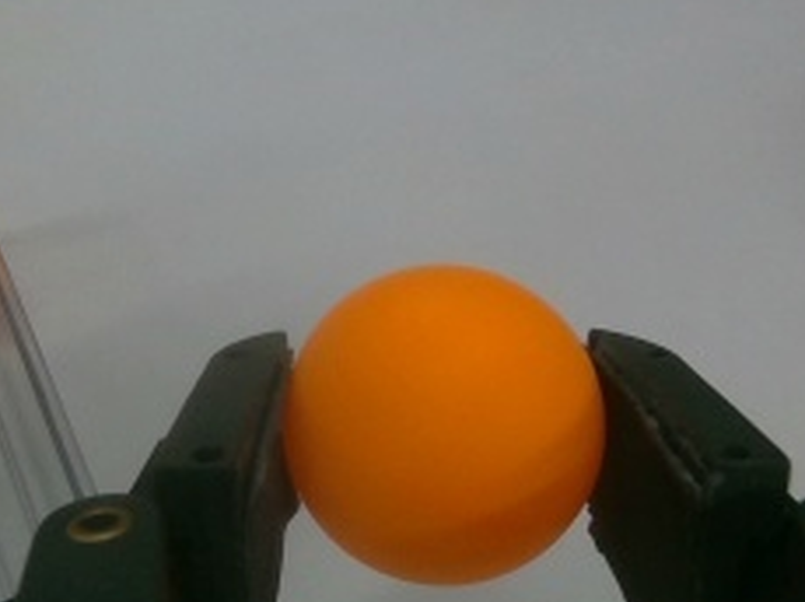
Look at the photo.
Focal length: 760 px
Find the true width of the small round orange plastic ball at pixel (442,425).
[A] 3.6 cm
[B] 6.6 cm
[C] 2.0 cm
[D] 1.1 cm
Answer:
A
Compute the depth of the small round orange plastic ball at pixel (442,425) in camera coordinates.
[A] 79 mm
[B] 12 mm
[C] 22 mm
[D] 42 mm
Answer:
A
